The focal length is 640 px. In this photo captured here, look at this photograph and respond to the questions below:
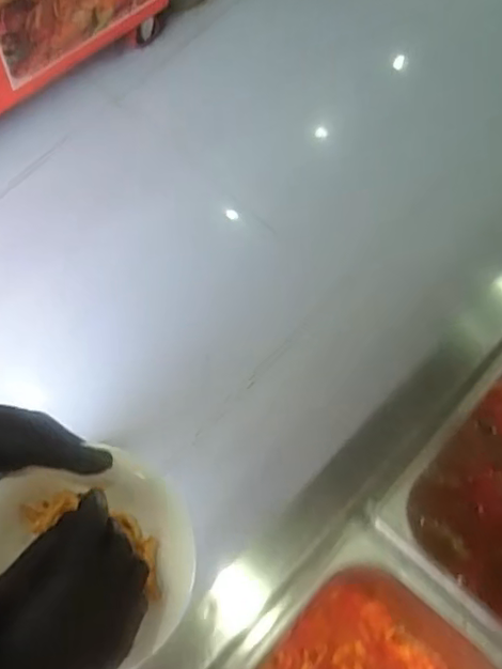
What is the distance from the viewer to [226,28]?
6.556 ft

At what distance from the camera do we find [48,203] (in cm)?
180.1

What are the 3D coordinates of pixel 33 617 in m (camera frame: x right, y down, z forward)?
(-0.129, 0.166, 0.360)

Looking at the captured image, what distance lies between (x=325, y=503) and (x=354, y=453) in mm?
63

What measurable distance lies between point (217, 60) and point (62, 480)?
172.4 cm

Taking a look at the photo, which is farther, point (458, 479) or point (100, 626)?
point (458, 479)

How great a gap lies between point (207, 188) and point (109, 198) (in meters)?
0.310

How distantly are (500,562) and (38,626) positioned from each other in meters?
0.594

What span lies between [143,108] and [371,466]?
61.24 inches

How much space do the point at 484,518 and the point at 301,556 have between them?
0.272 metres

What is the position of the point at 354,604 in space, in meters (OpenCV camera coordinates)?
(0.116, 0.317, 0.758)

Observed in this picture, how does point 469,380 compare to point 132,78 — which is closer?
point 469,380

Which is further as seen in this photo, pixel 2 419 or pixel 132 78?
pixel 132 78

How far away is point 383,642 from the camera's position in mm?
748

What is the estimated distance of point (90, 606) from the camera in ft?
1.199

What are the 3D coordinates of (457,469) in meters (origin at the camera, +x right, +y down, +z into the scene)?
(0.253, 0.172, 0.832)

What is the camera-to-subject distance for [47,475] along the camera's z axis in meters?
0.490

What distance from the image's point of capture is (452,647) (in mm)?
723

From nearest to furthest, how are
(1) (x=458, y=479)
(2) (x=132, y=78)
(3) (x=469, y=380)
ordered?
(3) (x=469, y=380)
(1) (x=458, y=479)
(2) (x=132, y=78)

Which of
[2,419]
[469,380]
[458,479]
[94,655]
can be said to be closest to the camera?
[94,655]

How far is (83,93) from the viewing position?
6.178ft

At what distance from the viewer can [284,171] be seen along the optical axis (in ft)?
7.766

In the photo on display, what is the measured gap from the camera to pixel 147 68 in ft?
6.200
